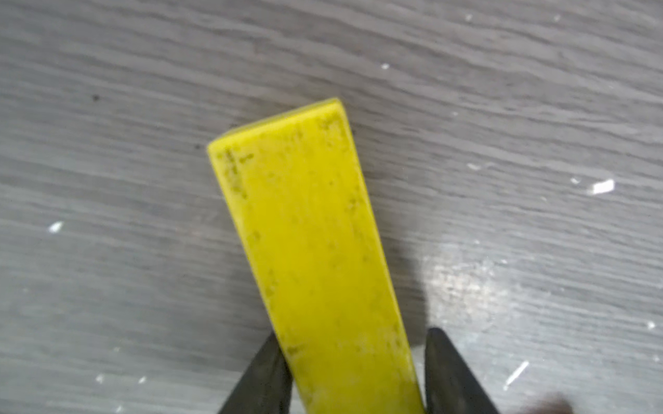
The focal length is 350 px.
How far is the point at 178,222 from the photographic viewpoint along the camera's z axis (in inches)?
3.36

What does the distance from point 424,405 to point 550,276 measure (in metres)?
0.046

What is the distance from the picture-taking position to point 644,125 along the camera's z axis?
0.262 ft

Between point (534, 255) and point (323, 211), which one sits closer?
point (323, 211)

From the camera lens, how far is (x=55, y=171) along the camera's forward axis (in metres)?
0.081

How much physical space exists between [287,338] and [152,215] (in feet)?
0.134

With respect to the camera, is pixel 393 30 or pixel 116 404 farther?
pixel 116 404

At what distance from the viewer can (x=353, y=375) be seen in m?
0.084

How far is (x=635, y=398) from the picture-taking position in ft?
0.359

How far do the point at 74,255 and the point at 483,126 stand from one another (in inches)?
3.96

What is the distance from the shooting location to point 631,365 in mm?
105

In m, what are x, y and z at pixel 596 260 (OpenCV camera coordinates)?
(0.071, 0.013, 0.093)

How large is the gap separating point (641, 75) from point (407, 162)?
59 millimetres

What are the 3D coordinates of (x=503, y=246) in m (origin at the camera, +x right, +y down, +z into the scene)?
(0.045, 0.009, 0.090)

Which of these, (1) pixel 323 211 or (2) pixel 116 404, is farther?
(2) pixel 116 404

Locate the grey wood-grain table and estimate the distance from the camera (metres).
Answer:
(59, 42), 0.071 metres

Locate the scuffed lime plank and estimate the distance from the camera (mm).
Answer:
(306, 242), 72 mm

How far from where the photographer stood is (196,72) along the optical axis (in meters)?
0.074

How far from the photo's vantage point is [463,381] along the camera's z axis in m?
0.077
